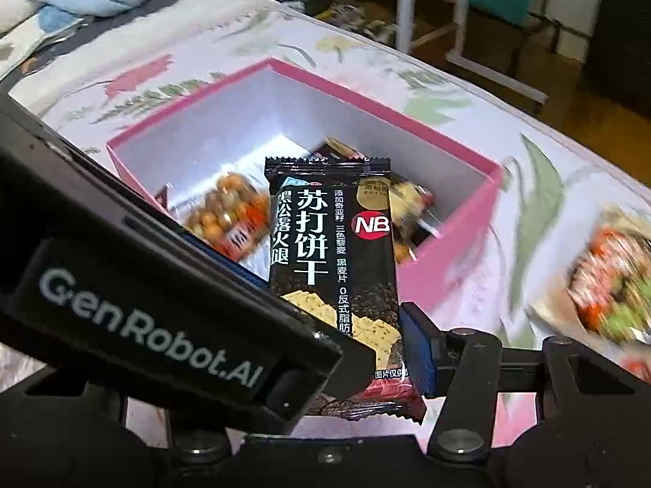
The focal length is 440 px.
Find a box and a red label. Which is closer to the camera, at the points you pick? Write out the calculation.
Box: pixel (270, 109), depth ~ 49.7 cm
Red label: pixel (368, 224), depth ~ 17.1 cm
Depths: 17.1 < 49.7
Answer: red label
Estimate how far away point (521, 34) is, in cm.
136.6
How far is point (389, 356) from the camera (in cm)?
13.5
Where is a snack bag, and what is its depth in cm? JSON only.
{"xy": [332, 243], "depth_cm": 16.6}
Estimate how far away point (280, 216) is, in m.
0.17
